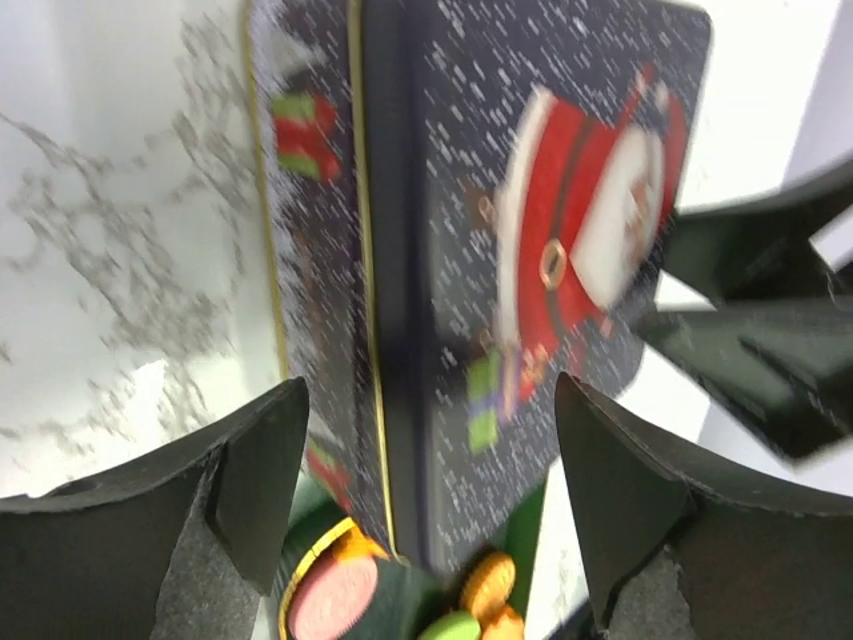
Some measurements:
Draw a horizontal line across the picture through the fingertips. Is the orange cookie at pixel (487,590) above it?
no
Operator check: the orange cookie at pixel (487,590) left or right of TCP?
right
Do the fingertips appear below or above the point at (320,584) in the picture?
above
